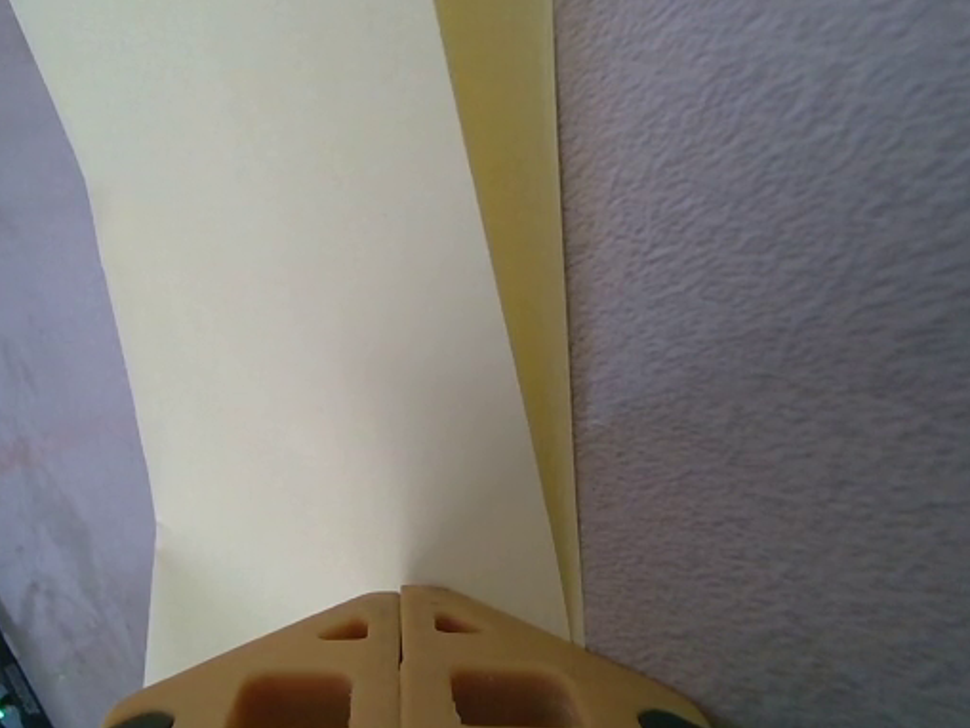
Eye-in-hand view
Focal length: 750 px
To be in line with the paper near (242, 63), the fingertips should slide 2 cm to the left.
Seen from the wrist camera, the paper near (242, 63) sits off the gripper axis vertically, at 6 cm up.
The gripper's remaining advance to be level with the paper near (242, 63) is 2 cm.
